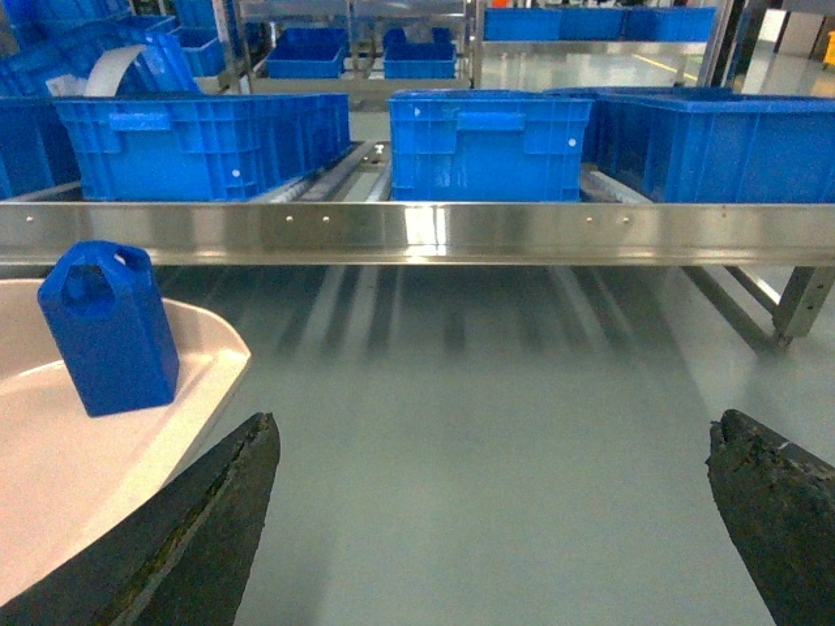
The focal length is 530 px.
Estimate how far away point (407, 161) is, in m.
0.838
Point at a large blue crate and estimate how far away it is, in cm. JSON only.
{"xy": [502, 146], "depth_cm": 83.2}
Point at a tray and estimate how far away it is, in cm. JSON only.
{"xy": [76, 472], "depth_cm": 25.4}
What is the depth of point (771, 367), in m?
1.156
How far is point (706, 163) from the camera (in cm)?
78.9
